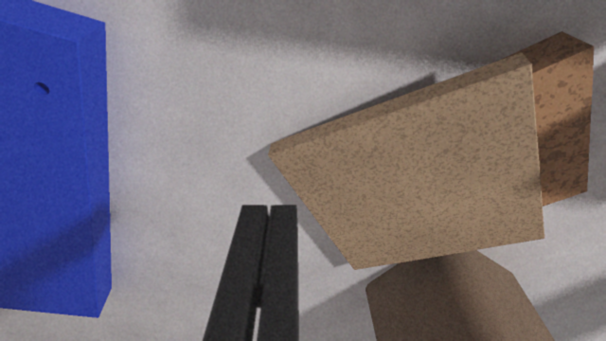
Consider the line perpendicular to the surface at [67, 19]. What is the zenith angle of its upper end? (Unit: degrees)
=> About 90°.
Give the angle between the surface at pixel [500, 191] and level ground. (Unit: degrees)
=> About 10°.
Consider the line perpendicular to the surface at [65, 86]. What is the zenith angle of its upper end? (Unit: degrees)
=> About 0°.
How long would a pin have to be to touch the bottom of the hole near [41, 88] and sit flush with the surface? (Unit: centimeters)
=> About 0.4 cm.
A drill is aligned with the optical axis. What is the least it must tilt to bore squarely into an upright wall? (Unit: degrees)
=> About 51°.
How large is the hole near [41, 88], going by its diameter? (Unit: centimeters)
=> About 0.5 cm.
